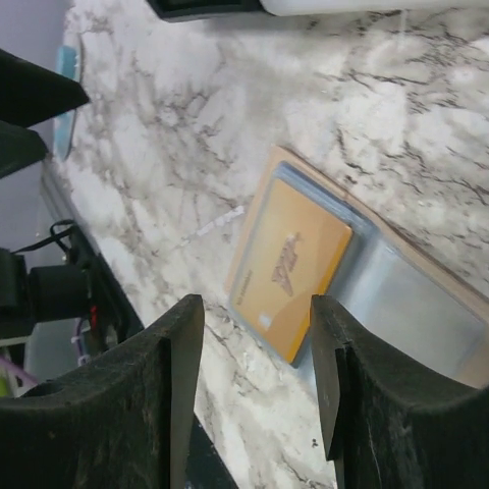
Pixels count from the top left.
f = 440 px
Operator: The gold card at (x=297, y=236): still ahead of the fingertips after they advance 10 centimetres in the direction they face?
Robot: no
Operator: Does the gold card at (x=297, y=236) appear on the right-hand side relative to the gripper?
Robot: yes
